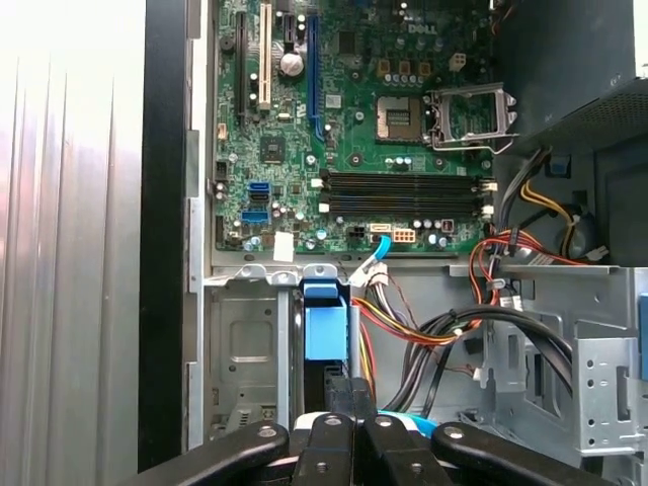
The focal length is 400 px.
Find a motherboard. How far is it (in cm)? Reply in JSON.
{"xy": [358, 124], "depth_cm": 34.7}
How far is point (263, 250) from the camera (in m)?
0.339
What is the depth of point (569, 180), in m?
0.372
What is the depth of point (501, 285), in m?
0.321
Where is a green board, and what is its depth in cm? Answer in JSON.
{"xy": [358, 43], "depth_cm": 35.0}
